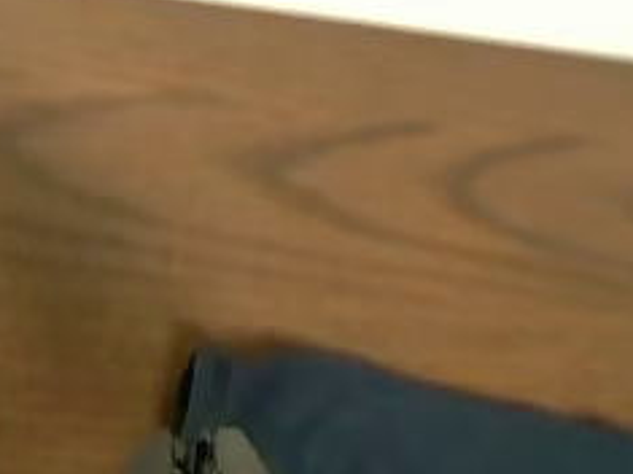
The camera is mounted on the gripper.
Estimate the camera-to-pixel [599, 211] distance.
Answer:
About 0.435 metres
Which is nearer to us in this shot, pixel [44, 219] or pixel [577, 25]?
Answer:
Pixel [44, 219]
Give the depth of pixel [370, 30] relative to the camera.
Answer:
About 0.450 metres
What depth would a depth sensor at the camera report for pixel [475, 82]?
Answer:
About 0.455 metres
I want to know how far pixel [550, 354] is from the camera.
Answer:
About 0.378 metres
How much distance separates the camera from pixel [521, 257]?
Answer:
About 0.401 metres
